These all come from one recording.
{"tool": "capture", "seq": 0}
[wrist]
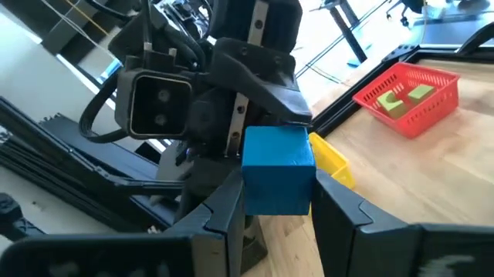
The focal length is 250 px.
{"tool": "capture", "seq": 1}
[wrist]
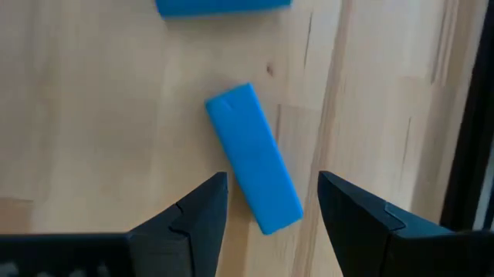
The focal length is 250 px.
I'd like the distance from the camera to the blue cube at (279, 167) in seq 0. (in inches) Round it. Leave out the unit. 4
